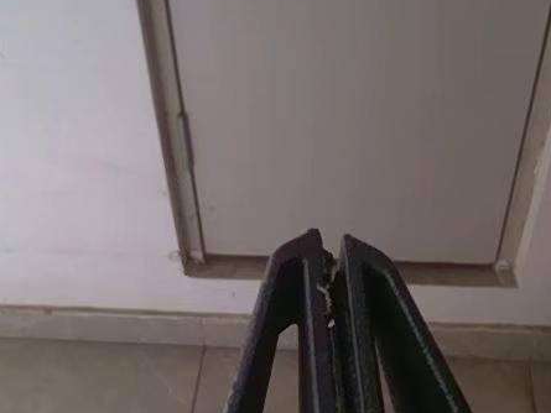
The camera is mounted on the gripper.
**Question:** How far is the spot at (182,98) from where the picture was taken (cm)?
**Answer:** 120.9 centimeters

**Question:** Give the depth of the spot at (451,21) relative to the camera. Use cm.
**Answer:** 109.7 centimeters

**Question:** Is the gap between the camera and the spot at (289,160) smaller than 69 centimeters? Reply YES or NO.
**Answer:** NO

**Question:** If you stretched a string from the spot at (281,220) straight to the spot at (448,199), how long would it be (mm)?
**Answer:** 273 millimeters

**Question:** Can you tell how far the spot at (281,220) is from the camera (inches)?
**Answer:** 53.3 inches

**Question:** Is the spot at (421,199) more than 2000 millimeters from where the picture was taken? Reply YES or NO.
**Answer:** NO

